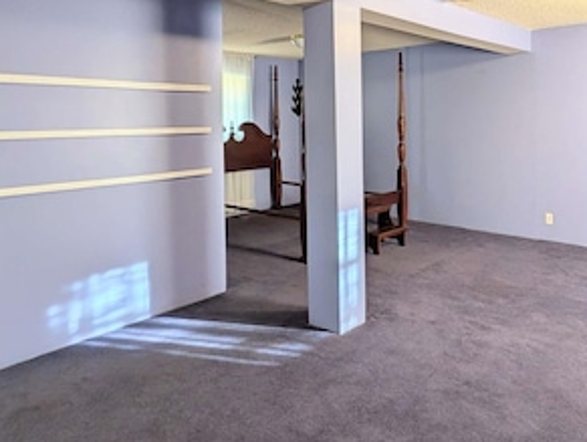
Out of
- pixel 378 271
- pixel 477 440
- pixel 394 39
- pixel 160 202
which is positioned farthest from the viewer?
pixel 394 39

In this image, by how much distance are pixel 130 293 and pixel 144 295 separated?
0.10 metres

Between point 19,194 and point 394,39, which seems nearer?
point 19,194

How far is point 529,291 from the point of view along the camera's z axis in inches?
145

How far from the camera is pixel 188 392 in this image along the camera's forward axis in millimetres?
2722

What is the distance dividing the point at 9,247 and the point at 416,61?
4564 millimetres

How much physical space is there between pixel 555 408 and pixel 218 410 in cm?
153

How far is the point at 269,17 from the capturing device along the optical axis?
13.4ft

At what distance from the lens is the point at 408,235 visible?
5521mm

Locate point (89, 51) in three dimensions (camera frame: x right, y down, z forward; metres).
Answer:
(-1.21, -1.07, 3.11)

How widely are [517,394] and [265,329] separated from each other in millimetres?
1541

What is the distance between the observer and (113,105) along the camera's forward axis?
10.8ft

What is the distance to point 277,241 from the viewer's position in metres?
5.57

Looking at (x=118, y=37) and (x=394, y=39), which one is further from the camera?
(x=394, y=39)

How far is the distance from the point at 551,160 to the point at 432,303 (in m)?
2.36

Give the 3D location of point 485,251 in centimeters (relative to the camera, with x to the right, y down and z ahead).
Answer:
(192, 26, 477)

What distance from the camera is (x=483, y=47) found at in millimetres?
4518

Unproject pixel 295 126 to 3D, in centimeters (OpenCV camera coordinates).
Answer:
(9, -146, 730)

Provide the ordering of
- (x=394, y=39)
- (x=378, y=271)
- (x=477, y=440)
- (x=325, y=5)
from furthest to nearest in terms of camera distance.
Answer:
(x=394, y=39)
(x=378, y=271)
(x=325, y=5)
(x=477, y=440)

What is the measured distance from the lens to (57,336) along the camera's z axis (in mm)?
3305

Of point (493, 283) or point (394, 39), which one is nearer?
point (493, 283)

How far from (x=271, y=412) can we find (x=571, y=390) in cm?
143

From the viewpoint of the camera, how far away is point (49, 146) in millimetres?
3082
